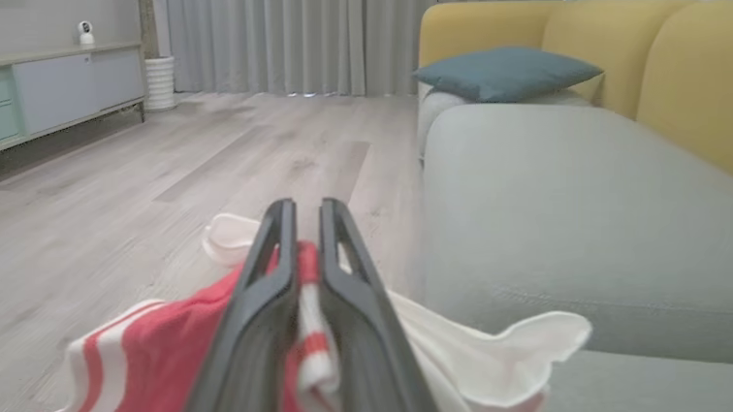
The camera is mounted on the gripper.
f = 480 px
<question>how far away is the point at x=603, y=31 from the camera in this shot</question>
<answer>It's about 177.8 cm away.</answer>
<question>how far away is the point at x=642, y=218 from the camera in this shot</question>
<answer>It's about 73.1 cm away.</answer>
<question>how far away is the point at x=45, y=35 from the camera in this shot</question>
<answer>It's about 237.8 cm away.</answer>
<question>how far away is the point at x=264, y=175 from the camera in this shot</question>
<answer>It's about 196.2 cm away.</answer>
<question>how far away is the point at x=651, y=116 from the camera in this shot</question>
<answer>It's about 144.6 cm away.</answer>
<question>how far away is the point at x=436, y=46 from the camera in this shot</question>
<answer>It's about 278.2 cm away.</answer>
